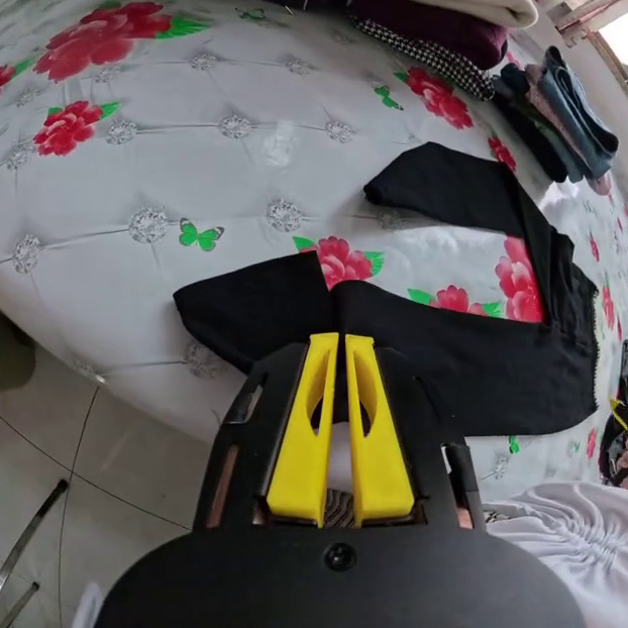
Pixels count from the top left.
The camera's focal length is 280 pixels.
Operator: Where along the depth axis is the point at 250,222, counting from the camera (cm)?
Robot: 27.9 centimeters
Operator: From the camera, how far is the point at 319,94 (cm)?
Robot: 33.3 centimeters
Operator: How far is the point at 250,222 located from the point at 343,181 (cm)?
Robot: 12.6 centimeters
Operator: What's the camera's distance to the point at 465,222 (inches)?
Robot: 14.9 inches
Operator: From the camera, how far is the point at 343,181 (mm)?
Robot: 323 millimeters
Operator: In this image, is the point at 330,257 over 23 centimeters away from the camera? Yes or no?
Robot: yes
